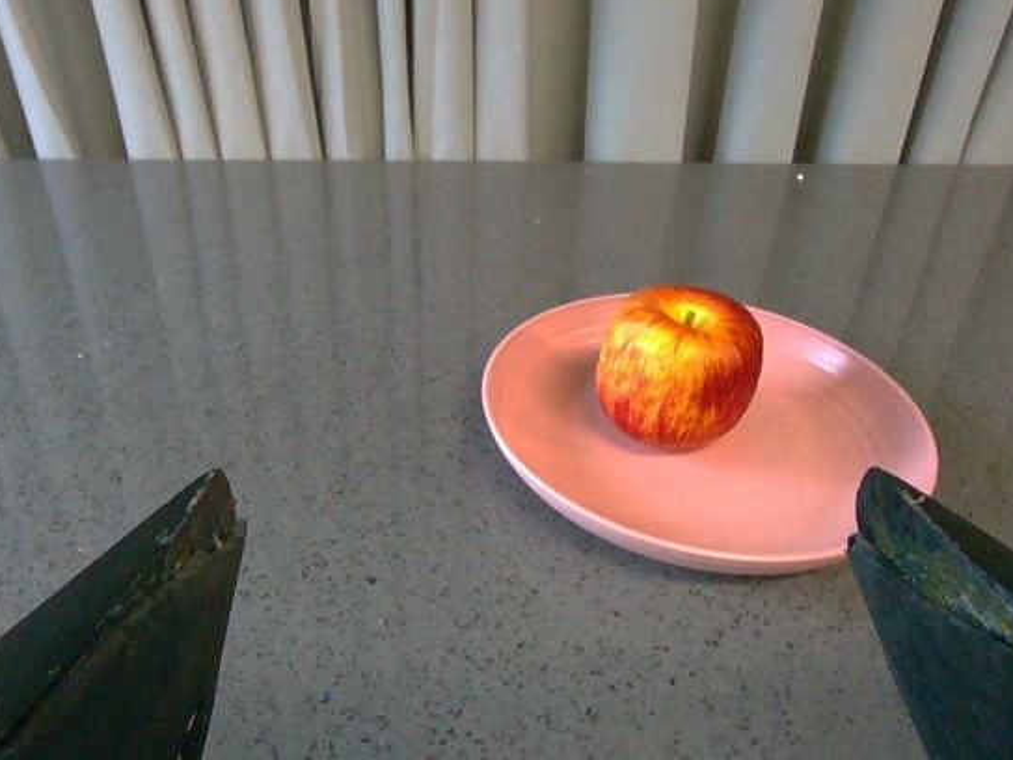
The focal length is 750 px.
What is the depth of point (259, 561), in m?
0.283
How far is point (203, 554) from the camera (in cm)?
8.5
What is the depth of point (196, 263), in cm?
51.8
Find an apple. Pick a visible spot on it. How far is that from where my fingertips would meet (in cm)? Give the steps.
Where the fingertips would meet: at (530, 480), depth ≈ 10.2 cm
Apple: at (682, 345), depth ≈ 30.3 cm
Forward = object depth - fingertip depth = 30.3 - 10.2 = 20.1 cm
Right of the fingertips ≈ 8.0 cm
Down from the fingertips ≈ -1.2 cm
Distance = √(forward² + right² + down²) = √(20.1² + 8.0² + (-1.2)²) = 21.7 cm
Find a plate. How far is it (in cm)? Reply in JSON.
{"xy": [756, 500], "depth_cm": 31.2}
